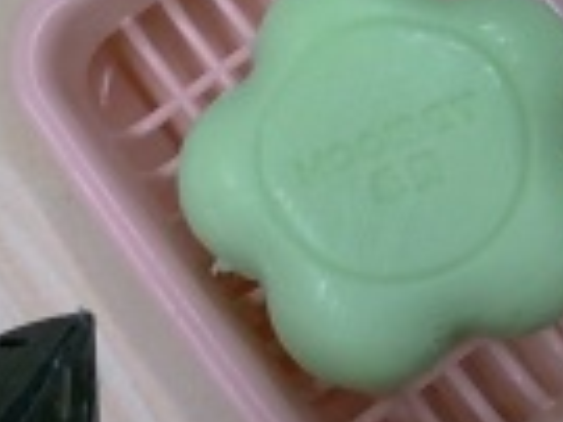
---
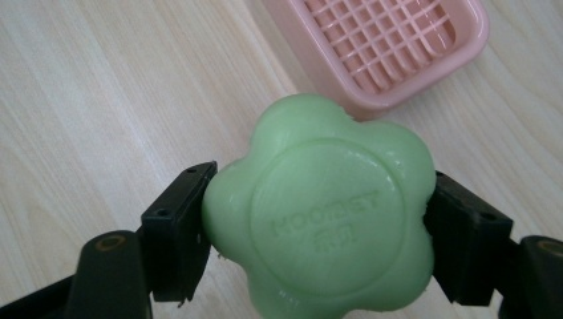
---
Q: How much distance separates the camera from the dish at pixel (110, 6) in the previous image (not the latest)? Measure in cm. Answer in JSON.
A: {"result_cm": 16.7}
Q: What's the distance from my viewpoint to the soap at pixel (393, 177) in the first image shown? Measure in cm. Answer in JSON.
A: {"result_cm": 12.9}
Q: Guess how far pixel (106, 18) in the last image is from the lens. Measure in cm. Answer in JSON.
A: {"result_cm": 17.1}
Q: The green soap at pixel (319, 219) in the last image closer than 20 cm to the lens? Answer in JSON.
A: {"result": true}
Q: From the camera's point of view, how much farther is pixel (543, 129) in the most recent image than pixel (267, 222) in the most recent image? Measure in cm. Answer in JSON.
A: {"result_cm": 10.5}
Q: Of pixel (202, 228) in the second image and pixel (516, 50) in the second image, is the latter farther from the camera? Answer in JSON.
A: {"result": true}
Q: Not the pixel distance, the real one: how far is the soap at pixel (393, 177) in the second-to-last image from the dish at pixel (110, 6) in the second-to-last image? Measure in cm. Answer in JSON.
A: {"result_cm": 6.8}
